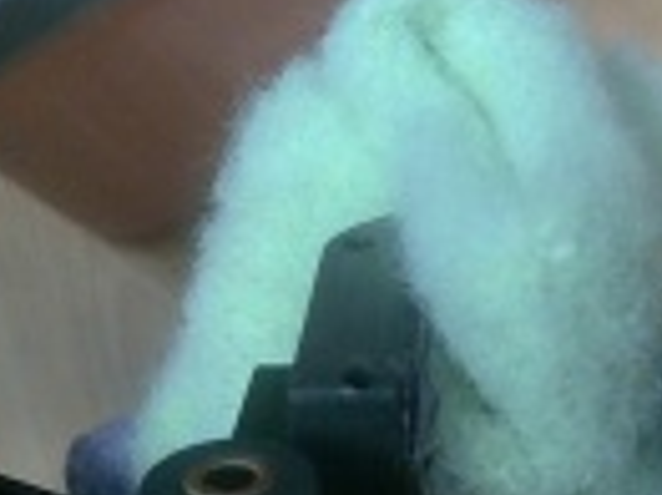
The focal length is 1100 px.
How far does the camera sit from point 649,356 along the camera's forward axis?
0.09 meters

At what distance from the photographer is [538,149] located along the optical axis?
86 mm

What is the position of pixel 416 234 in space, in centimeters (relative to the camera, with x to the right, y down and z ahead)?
(0.7, -0.1, 8.6)

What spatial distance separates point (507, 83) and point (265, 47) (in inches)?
6.02

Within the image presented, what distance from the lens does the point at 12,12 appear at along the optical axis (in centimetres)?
20.4

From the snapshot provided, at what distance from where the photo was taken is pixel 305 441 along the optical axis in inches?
2.94

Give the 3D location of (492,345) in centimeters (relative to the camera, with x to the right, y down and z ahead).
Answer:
(1.2, 0.8, 8.3)

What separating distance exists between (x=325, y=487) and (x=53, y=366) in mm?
208

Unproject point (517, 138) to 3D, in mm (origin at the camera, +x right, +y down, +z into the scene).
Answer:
(15, -9, 87)

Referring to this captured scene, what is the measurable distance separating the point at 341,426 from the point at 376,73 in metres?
0.03

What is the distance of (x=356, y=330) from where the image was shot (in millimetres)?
80

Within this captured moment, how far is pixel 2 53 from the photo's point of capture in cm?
21.1

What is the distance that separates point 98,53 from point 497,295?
0.505ft

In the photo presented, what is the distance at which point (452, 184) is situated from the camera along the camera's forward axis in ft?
0.28

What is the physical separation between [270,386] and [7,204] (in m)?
0.24

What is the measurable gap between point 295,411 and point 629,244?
0.102 feet

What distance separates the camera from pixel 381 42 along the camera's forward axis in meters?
0.09

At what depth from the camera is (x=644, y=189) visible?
0.292 ft
